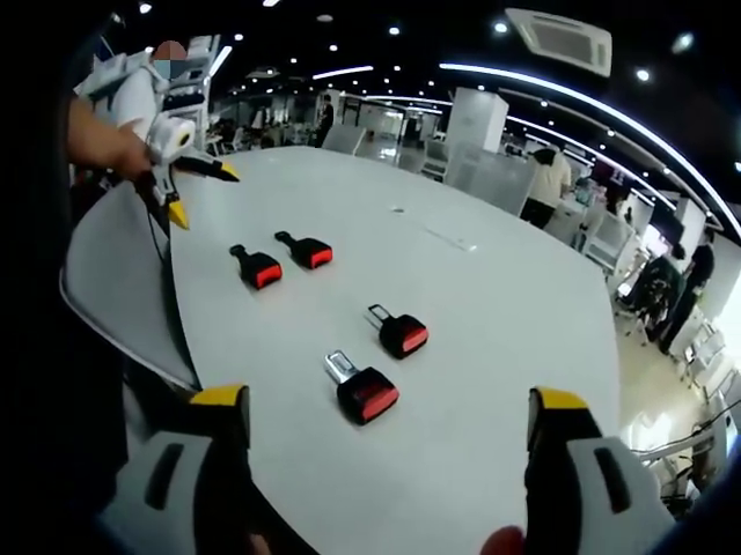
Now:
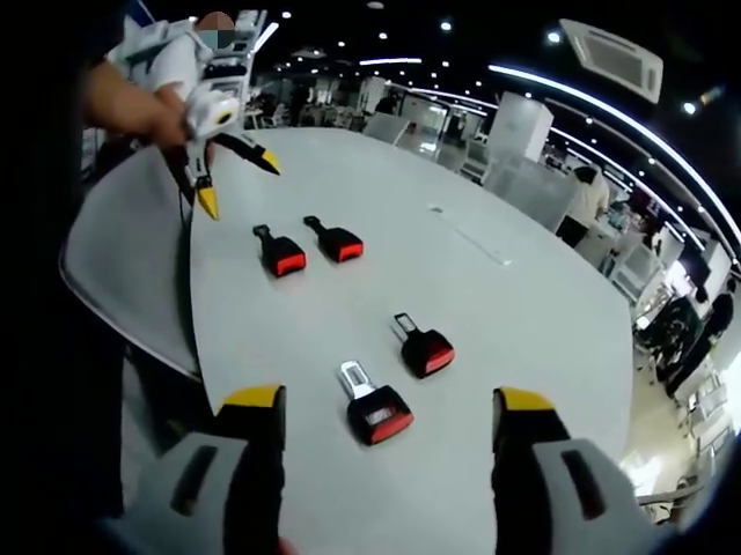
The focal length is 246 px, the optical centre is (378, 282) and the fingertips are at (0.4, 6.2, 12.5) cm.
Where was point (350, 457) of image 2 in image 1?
[344, 438]
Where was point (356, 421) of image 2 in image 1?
[346, 403]
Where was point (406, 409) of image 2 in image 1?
[392, 386]
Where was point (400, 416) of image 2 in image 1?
[386, 393]
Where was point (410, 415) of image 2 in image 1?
[396, 391]
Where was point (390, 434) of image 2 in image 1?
[380, 411]
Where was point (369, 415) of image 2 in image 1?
[359, 396]
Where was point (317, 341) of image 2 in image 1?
[301, 339]
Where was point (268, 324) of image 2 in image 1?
[254, 330]
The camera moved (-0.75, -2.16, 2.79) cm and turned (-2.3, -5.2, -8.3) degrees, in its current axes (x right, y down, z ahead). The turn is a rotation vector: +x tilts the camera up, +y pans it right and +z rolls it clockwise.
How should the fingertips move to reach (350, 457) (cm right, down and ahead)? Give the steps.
In image 1: (344, 438)
Lens distortion: too large to triangulate
Depth ≈ 17.7 cm
Right of the camera ≈ -2.5 cm
Down from the camera ≈ 15.6 cm
From the fingertips = (right, down, depth) − fingertips = (-2.5, 15.6, 17.7) − (0.4, 6.2, 12.5) = (-2.9, 9.4, 5.2) cm
Between the fingers? no
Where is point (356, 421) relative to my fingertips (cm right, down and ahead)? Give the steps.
In image 1: (346, 403)
Lens distortion: too large to triangulate
Depth ≈ 19.3 cm
Right of the camera ≈ -2.0 cm
Down from the camera ≈ 12.4 cm
From the fingertips = (right, down, depth) − fingertips = (-2.0, 12.4, 19.3) − (0.4, 6.2, 12.5) = (-2.4, 6.2, 6.8) cm
Between the fingers? no
